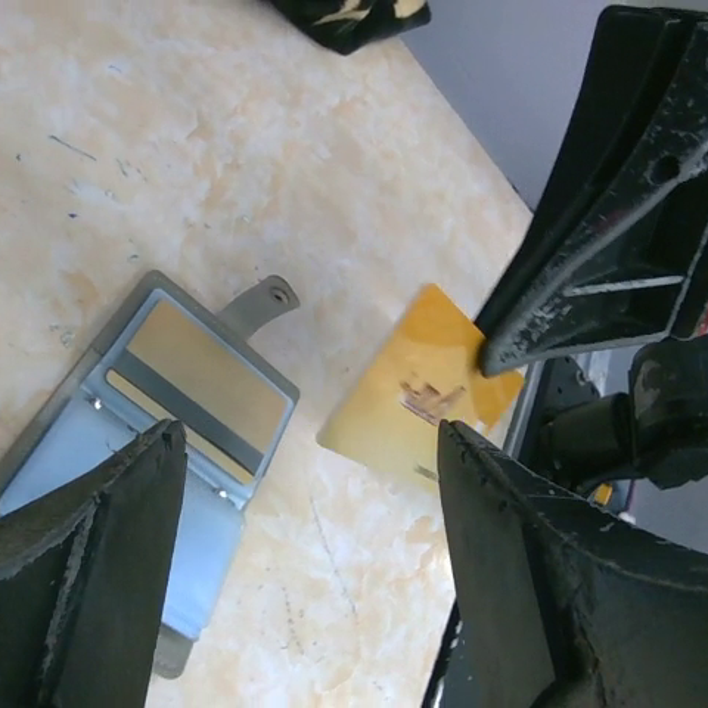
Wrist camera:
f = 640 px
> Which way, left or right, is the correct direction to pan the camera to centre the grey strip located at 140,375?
left
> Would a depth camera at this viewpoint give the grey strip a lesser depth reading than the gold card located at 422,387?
no
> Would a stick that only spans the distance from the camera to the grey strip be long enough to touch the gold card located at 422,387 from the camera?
yes
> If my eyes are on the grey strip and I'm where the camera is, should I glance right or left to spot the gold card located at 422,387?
right
